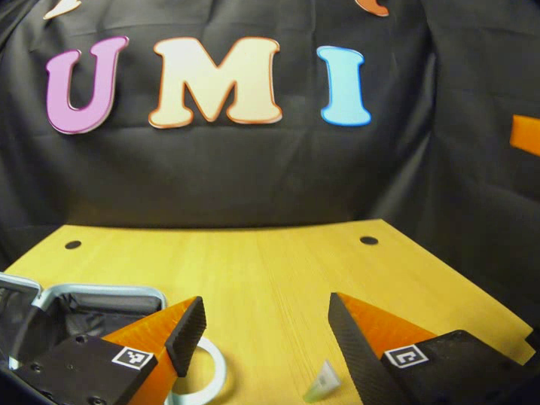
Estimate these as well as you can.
d(the wooden table at <269, 274>, the spot at <450, 178>): 24.3 in
the spot at <337, 127> depth from viewpoint: 23.7 in
the spot at <374, 316> range from camera: 4.2 in
d_depth(the wooden table at <269, 274>, the spot at <206, 369>): 9.6 in
distance from camera to the spot at <345, 135>: 24.1 in
depth reading for the spot at <282, 333>: 12.7 in
